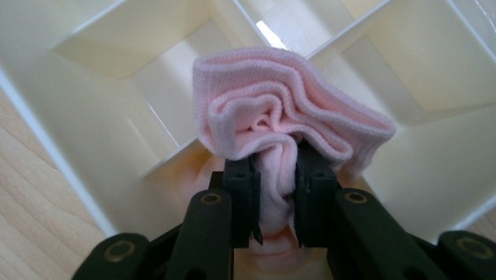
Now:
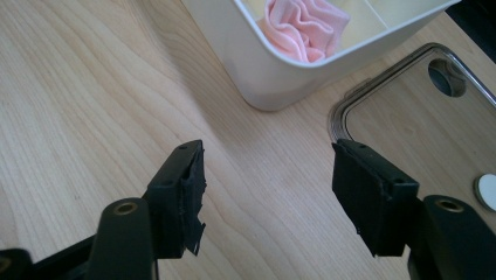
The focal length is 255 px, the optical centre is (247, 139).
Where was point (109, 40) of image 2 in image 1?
[11, 149]
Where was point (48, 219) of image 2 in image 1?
out of view
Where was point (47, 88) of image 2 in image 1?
out of view
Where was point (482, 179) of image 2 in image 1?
out of view
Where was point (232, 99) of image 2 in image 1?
hidden
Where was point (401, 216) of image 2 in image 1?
on the gripper
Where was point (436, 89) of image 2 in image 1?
out of view
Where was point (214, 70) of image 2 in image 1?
hidden
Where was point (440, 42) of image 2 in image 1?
out of view
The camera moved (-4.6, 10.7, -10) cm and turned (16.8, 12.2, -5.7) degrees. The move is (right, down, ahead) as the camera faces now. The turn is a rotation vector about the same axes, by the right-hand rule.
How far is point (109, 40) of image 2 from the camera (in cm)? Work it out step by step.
Match in image 1: (11, 149)
Lens distortion: small
With the camera's turn undone = (11, 149) rotated by (-16.8, -12.2, 5.7) degrees = (-138, 206)
Parallax in x = -138 - 109 = -247 px
Pixels from centre = -138 - 247 = -385 px
Depth = (focal length * move right - pixels from centre * move ahead) / parallax = (255 * (-4.6) - (-385) * (-10)) / (-247) = (-1173 - 3850) / (-247) = -5023 / (-247) = 20.3 cm
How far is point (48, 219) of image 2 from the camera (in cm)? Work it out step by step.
Match in image 1: out of view, so can't triangulate
Depth ≈ 15.6 cm
